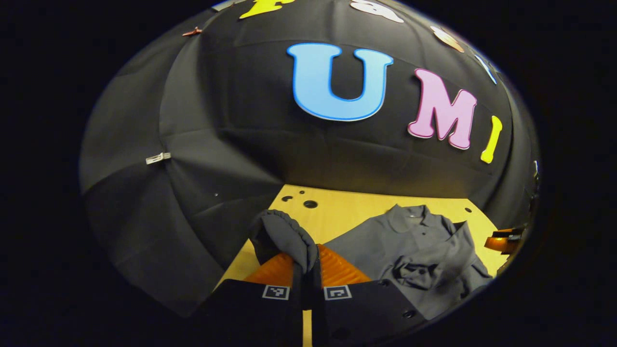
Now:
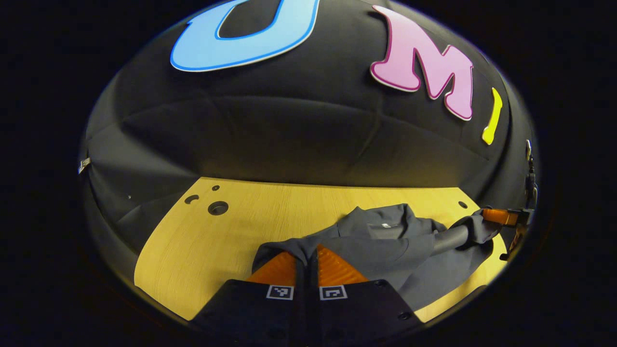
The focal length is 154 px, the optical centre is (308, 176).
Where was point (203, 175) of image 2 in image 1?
[287, 183]
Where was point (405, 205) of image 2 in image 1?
[424, 205]
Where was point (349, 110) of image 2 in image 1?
[395, 150]
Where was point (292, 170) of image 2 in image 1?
[358, 183]
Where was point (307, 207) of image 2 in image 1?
[367, 205]
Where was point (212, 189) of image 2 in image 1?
[299, 192]
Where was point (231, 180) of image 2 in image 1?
[310, 188]
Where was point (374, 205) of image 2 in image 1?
[406, 205]
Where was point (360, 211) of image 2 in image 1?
[398, 207]
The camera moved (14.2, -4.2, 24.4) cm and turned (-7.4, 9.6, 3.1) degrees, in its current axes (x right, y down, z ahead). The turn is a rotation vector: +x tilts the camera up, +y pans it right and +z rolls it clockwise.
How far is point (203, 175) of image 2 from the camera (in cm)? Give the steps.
Match in image 1: (287, 183)
Lens distortion: too large to triangulate
Estimated depth ≈ 40.8 cm
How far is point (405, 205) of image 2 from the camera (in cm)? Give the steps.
Match in image 1: (424, 205)
Lens distortion: too large to triangulate
Estimated depth ≈ 35.6 cm
